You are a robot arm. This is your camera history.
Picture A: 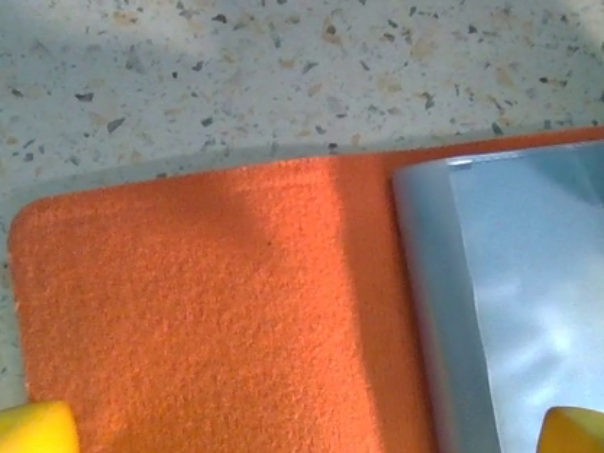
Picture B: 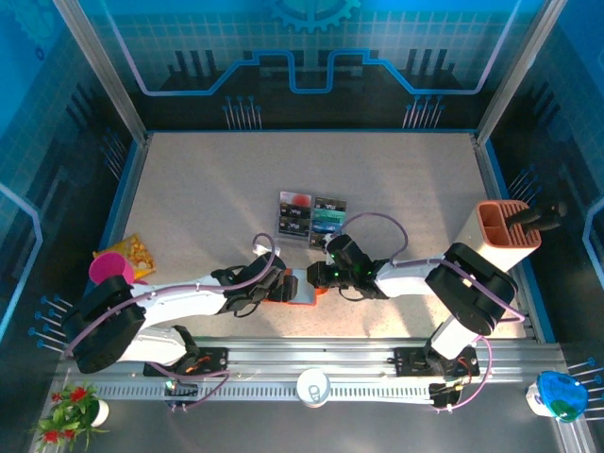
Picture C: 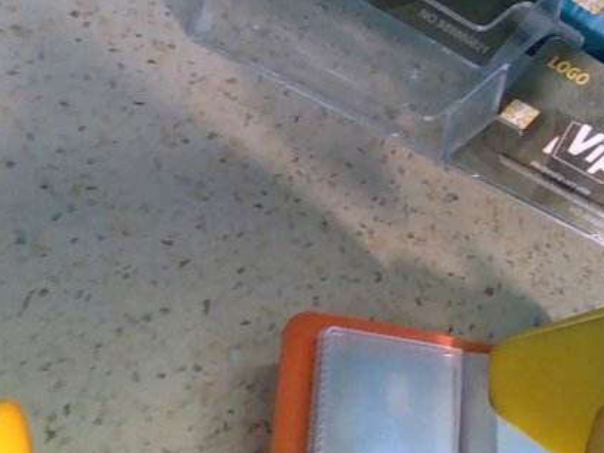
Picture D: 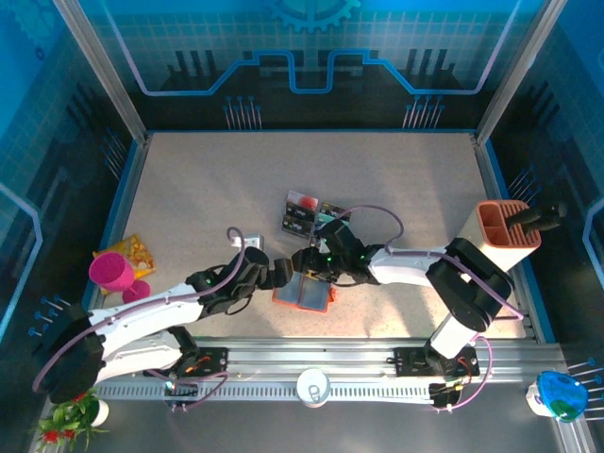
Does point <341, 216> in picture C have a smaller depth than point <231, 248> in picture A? no
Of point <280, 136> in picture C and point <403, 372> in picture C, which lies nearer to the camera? point <403, 372> in picture C
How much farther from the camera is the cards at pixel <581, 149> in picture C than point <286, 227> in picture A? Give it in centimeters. 9.5 cm
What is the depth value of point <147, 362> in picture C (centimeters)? 15.7 cm
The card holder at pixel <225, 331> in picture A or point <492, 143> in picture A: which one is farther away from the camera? point <492, 143> in picture A
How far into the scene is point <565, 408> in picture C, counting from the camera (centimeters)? 10.3 cm
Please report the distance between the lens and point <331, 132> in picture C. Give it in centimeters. 19.5 cm
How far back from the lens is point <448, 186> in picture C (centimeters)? 20.9 cm
